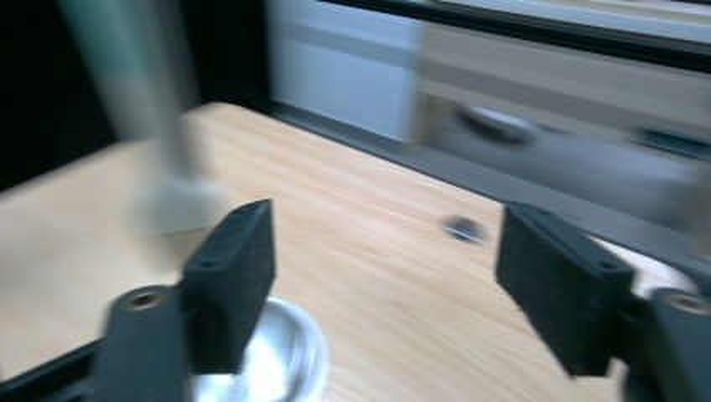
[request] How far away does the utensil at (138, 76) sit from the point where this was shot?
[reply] 14.7 centimeters
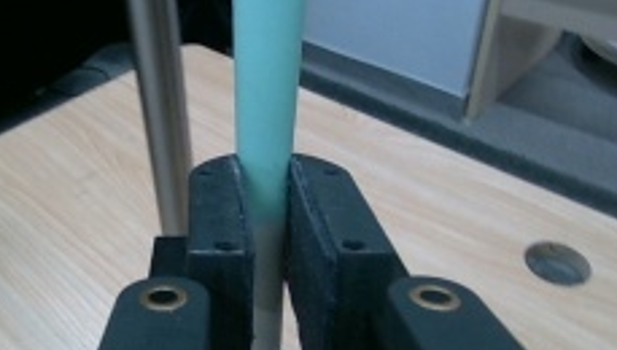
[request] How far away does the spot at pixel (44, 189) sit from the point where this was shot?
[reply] 57.2 centimeters
